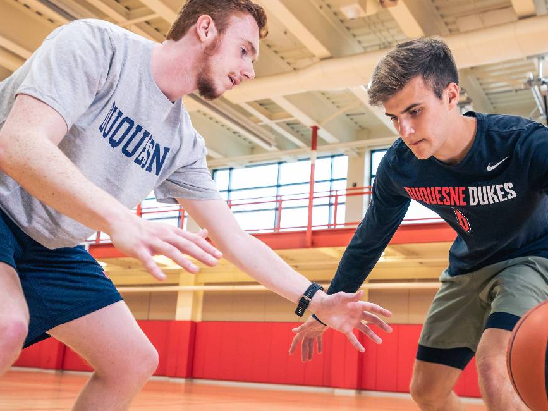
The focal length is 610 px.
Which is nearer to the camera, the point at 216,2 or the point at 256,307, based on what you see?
the point at 216,2

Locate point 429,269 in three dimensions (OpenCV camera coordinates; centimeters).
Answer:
(390, 161, 1533)

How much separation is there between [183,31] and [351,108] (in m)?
14.5

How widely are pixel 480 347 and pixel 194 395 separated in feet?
28.5

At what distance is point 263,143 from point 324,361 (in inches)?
244

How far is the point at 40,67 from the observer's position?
1.97 metres

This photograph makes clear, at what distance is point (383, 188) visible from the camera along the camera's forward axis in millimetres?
3499

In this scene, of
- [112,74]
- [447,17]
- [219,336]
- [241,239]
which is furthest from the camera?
[219,336]

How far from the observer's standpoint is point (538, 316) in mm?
2501

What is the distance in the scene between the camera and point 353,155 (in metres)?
18.5

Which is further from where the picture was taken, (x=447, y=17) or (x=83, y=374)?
(x=83, y=374)

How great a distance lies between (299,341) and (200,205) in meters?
1.05

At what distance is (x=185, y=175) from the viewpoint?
2867mm

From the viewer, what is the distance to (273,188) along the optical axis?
1973cm

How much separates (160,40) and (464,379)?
9.56 metres

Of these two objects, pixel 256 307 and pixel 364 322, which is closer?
pixel 364 322

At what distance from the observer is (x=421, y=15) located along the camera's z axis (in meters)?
10.9

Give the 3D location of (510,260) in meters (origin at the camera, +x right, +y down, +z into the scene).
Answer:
(1.23, 0.29, 3.17)

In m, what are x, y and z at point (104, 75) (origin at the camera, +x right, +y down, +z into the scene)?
(-0.62, -0.47, 2.25)

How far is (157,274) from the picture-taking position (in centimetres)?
170

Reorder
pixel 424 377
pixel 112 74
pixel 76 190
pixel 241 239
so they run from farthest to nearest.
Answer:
pixel 424 377 > pixel 241 239 > pixel 112 74 > pixel 76 190

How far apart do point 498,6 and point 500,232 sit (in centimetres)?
1025

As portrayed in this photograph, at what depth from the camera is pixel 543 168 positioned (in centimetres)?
275
